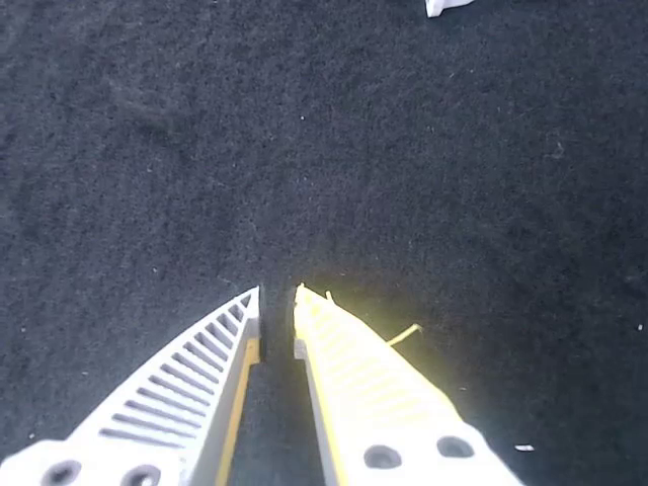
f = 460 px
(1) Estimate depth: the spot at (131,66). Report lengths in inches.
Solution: 6.4 in
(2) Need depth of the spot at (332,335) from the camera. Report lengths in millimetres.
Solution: 107 mm
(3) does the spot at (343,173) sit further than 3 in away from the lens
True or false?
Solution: true
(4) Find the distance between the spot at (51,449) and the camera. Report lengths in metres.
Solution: 0.070 m
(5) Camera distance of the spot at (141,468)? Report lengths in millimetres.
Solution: 67 mm
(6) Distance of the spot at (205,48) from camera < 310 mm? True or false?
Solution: true
